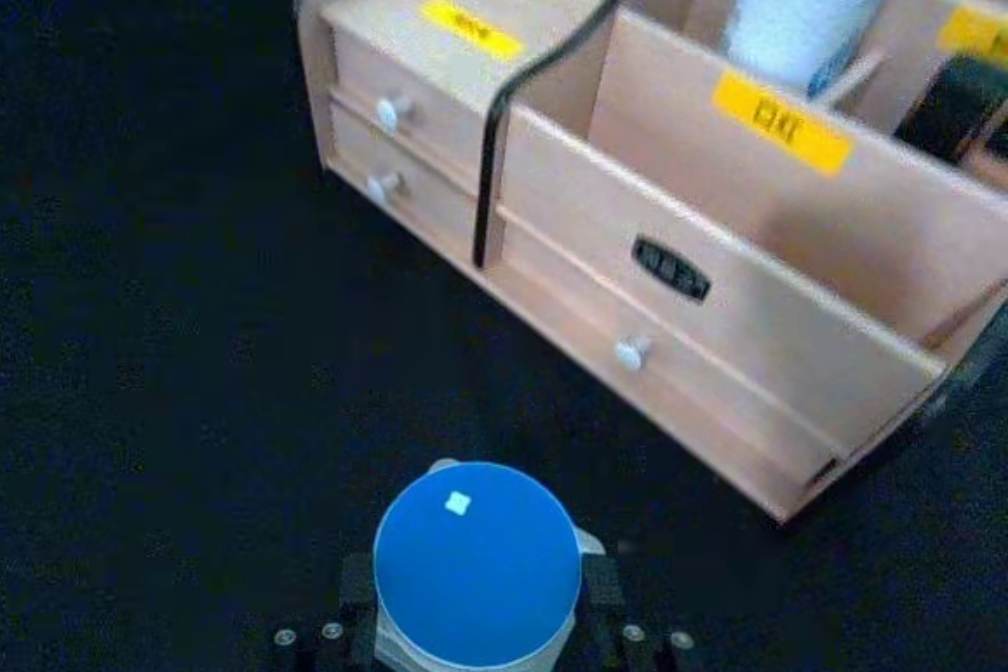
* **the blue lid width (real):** 46 millimeters
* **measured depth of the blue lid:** 156 millimeters
